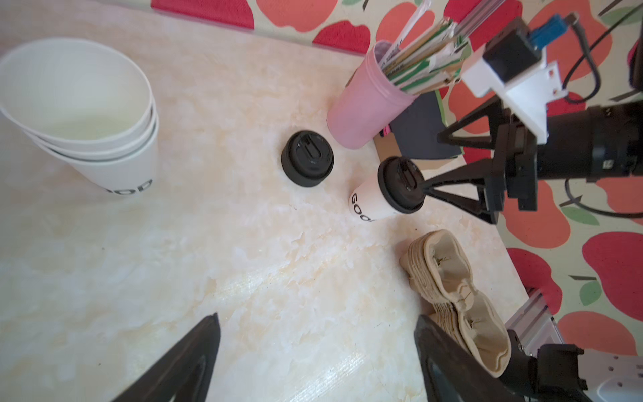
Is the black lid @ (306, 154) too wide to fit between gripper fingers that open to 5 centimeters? Yes.
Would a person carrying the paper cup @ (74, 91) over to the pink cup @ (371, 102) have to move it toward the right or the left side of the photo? right
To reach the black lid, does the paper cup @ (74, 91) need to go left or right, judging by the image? right
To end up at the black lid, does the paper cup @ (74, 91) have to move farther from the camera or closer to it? farther
